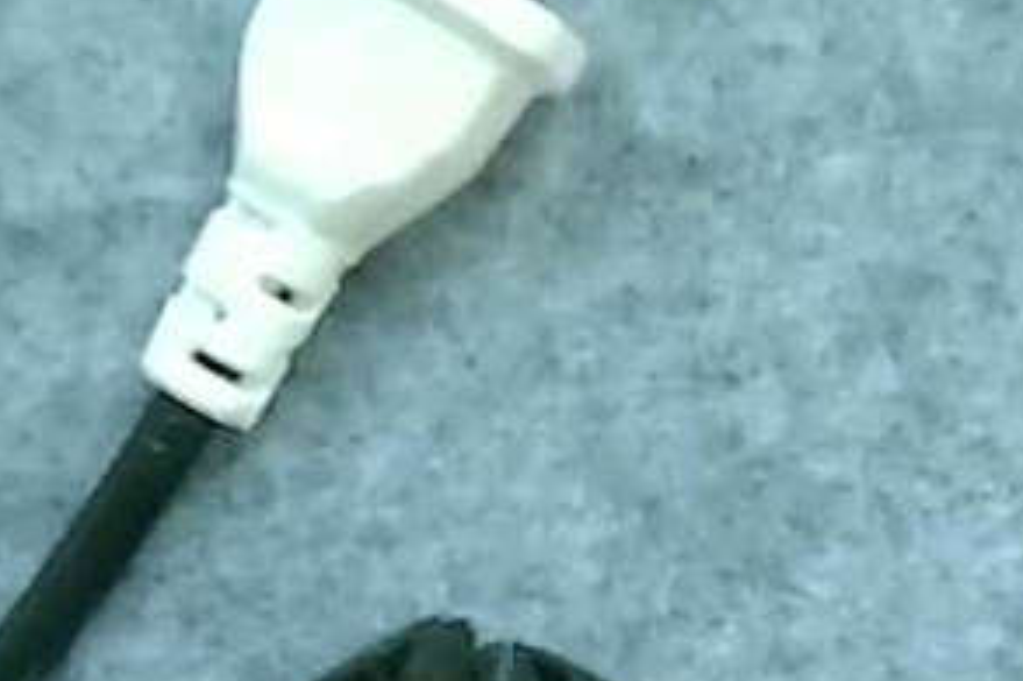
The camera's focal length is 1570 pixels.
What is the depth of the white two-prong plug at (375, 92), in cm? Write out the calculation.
Actual size ≈ 2.0 cm
Edge pixels: (243, 55), (508, 131)
Size in pixels = √((508 - 243)² + (131 - 55)²) = 276 px
Depth = focal length × actual size / size in pixels = 1570 × 2.0 / 276 = 11.4 cm
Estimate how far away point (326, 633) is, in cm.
12.2
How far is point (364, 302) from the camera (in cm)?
12.5
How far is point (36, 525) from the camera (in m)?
0.122
